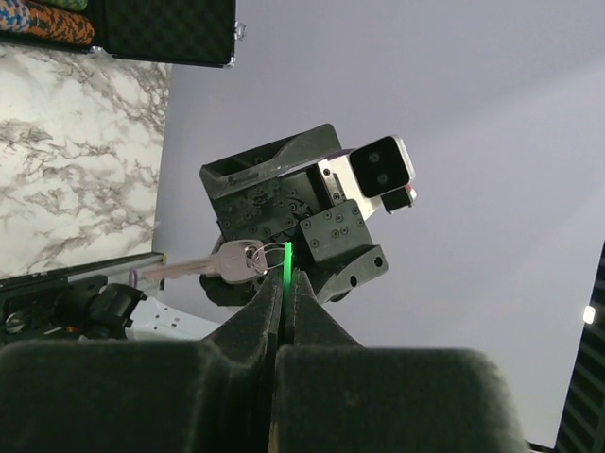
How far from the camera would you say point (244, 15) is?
Around 83.5 cm.

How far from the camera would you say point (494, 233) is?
Around 77.0 cm.

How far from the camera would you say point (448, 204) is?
Around 78.4 cm.

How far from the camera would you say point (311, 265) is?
Around 27.4 cm.

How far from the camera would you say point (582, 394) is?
Around 265.8 cm.

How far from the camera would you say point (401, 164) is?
Around 29.1 cm.

